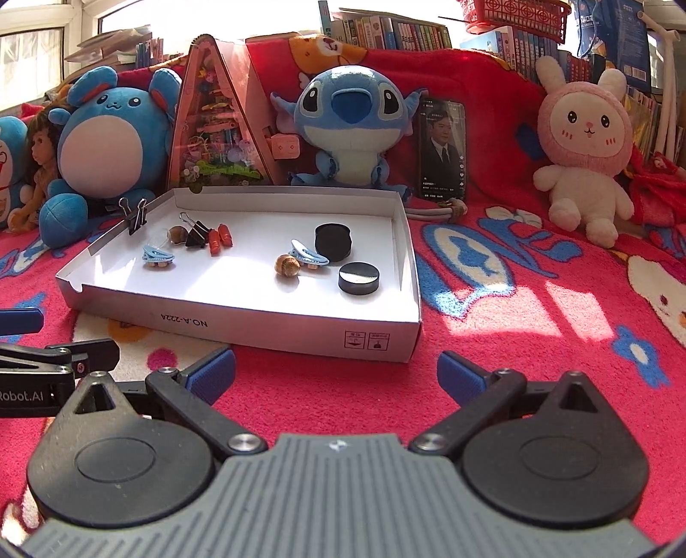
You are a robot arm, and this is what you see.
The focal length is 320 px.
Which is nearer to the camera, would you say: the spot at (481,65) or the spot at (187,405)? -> the spot at (187,405)
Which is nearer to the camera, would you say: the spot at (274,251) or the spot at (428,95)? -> the spot at (274,251)
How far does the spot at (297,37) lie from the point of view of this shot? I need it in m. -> 0.404 meters
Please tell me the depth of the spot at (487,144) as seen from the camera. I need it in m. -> 0.433 meters
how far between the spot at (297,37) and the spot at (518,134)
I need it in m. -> 0.389 meters
